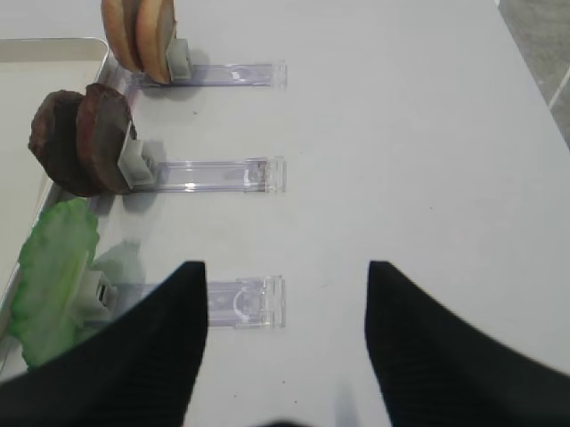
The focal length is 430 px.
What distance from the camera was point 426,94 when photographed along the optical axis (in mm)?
471

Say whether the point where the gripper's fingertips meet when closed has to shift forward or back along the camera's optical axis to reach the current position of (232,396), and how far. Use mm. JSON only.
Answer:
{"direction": "forward", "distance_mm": 172}

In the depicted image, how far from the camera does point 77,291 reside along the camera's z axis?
0.959ft

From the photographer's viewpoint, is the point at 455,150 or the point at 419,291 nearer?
the point at 419,291

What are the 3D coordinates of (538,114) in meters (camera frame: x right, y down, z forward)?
(0.257, -0.088, 0.449)

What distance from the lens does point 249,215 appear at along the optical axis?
38.2 cm

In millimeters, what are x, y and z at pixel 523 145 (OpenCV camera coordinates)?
(228, -53, 424)

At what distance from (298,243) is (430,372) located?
11.38 inches

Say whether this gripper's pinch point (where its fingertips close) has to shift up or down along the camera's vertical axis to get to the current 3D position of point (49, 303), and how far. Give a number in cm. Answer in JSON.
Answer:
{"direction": "down", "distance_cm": 3.7}

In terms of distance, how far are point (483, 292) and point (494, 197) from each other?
0.314ft

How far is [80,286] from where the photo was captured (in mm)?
296

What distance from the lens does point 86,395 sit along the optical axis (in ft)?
0.19

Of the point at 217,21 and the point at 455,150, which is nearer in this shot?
the point at 455,150

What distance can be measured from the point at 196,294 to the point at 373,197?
30.2 centimetres

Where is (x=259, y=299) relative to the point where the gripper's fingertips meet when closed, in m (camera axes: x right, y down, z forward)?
(-0.021, 0.052, 0.213)

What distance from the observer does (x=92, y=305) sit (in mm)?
307

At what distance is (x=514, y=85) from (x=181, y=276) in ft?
1.58

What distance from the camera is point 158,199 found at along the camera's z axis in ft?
1.29

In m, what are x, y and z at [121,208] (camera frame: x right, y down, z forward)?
(-0.148, 0.008, 0.389)

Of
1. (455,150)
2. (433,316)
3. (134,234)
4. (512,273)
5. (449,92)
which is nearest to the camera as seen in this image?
(433,316)

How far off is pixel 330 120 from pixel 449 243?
173 mm

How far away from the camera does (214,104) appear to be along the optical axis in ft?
1.54

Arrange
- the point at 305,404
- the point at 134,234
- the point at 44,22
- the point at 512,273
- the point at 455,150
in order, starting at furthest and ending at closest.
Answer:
1. the point at 44,22
2. the point at 455,150
3. the point at 134,234
4. the point at 512,273
5. the point at 305,404

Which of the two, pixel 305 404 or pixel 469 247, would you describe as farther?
pixel 469 247

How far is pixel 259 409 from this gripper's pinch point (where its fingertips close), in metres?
0.20

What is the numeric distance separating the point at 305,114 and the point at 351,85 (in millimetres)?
68

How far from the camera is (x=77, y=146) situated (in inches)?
12.81
